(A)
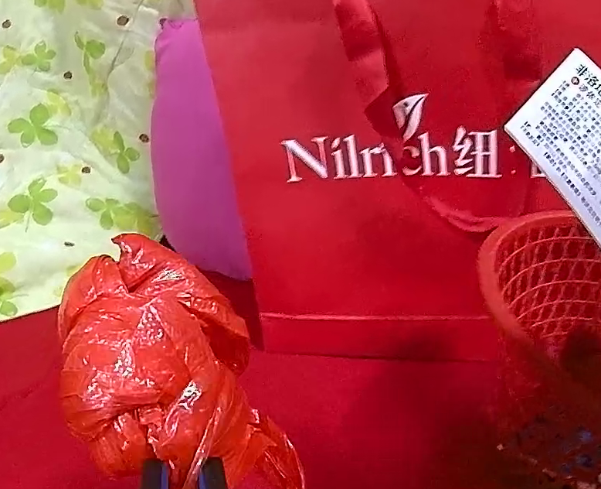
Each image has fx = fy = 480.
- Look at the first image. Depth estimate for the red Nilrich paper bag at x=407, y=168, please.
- 357 mm
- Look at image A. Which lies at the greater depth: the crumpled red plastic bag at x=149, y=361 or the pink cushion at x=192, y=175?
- the pink cushion
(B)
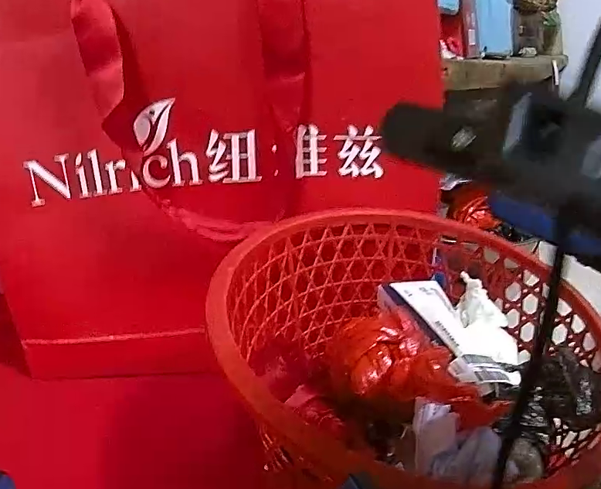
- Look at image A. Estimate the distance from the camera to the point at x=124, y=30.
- 695 mm
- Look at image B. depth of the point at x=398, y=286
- 326 mm
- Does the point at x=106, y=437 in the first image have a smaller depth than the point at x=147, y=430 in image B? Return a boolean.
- true
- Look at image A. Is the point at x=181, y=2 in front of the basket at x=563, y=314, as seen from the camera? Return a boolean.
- false
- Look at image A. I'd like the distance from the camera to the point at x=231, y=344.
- 137 mm
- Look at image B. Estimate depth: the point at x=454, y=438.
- 179 mm
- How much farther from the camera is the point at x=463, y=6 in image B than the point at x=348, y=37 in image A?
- 379 mm
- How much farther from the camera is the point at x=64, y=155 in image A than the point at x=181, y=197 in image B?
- 520 mm
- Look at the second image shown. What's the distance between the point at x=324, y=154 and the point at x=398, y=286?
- 102 mm
